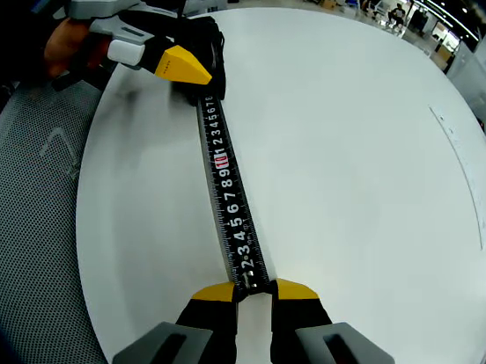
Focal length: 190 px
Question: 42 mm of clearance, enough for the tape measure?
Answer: Yes

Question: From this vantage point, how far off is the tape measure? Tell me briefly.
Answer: Somewhere near 121 mm.

